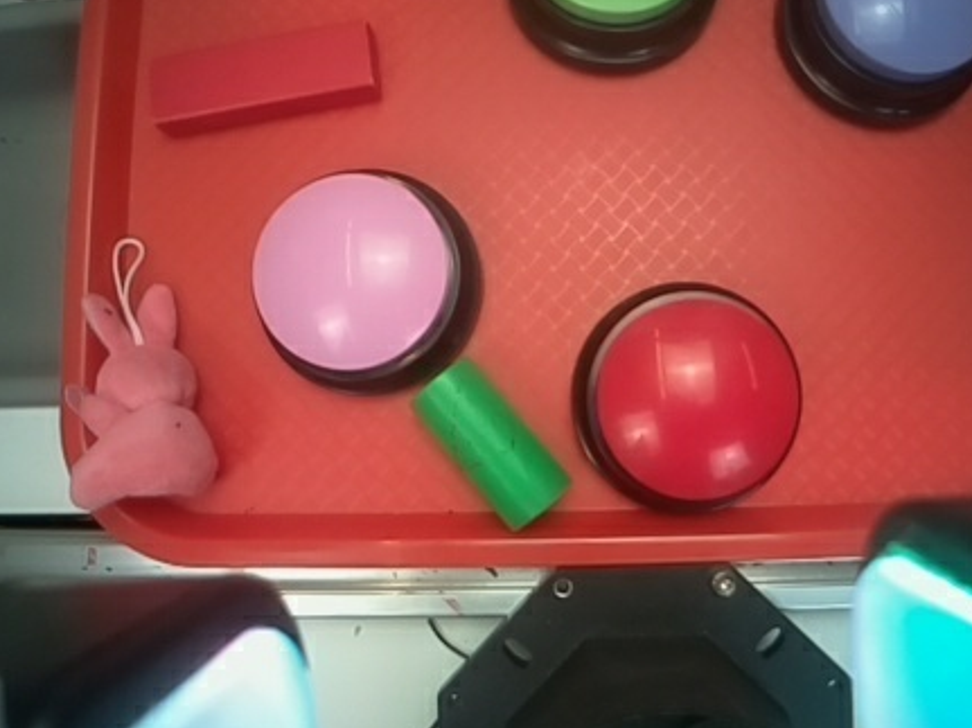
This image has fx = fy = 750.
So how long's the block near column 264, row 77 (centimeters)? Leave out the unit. 9.3
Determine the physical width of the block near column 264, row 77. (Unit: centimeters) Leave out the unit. 3.1
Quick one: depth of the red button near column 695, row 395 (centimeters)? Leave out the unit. 25.4
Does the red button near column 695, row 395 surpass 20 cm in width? No
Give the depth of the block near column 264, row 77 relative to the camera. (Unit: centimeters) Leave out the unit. 28.5
